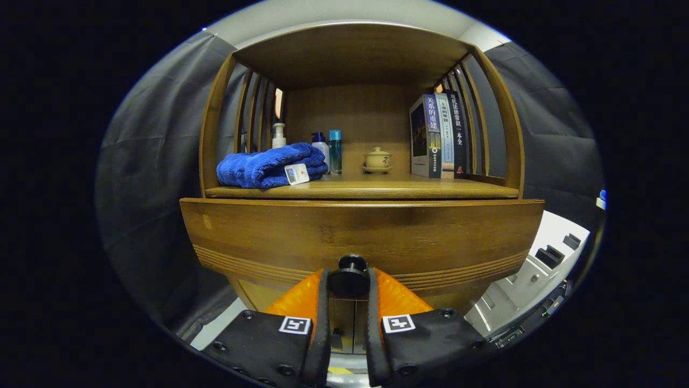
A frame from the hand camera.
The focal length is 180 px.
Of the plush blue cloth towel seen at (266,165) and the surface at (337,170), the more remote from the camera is the surface at (337,170).
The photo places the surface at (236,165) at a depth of 23 centimeters.
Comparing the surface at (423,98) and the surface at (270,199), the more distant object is the surface at (423,98).
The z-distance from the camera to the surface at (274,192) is 23 centimeters.
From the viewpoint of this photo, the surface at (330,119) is 56 centimeters away.
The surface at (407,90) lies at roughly 50 centimeters from the camera.
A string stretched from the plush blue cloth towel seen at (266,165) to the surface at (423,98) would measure 41 centimeters.
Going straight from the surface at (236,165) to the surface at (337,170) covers 33 centimeters.
